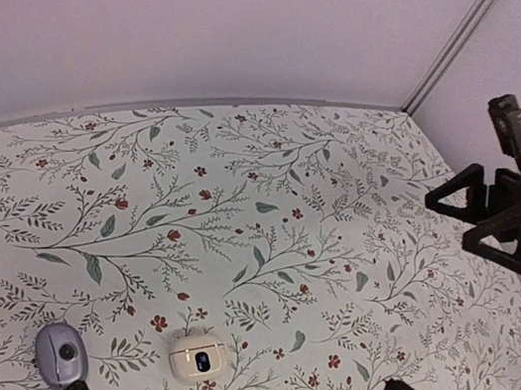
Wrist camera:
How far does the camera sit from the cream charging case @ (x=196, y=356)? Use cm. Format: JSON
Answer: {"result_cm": 29.6}
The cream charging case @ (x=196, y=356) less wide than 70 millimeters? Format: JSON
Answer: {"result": true}
